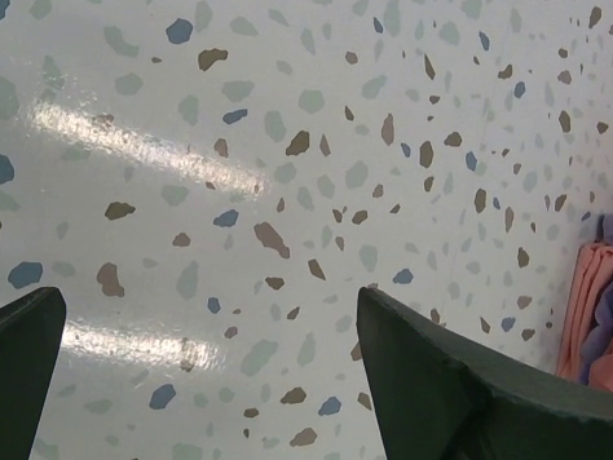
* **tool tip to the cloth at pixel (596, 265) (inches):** 17.7
